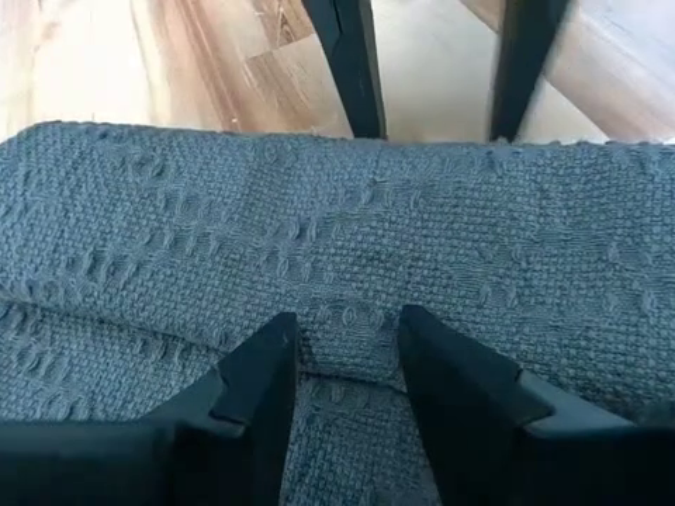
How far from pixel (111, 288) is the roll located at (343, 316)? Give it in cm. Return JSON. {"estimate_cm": 5.9}
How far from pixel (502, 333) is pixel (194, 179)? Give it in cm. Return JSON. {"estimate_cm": 8.4}
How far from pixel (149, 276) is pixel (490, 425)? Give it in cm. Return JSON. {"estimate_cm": 8.4}
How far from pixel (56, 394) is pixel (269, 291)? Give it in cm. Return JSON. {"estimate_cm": 6.5}
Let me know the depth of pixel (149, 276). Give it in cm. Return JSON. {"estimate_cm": 11.1}
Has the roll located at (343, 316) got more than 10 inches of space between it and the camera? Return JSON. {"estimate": false}
